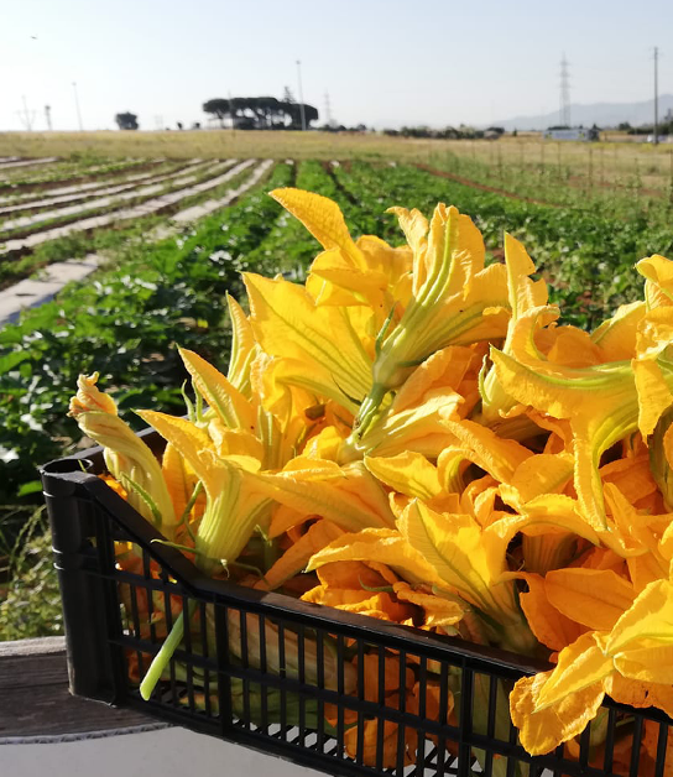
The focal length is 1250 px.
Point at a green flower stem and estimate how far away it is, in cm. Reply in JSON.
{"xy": [166, 652], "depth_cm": 64.2}
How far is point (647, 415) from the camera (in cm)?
53.9
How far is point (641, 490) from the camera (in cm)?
59.5
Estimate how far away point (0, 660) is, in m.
0.838
